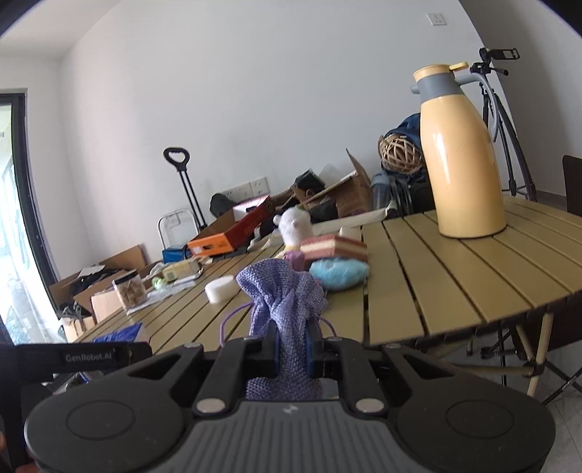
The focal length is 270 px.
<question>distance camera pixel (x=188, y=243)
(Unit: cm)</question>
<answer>100.7 cm</answer>
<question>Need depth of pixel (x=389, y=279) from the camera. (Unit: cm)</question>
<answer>36.3 cm</answer>
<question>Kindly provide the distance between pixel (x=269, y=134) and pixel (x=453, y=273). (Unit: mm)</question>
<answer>1204 mm</answer>
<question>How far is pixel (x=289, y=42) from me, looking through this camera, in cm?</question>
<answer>106.9 cm</answer>
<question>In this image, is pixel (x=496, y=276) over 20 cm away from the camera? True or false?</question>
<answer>True</answer>
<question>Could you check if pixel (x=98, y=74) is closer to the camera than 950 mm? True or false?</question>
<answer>False</answer>
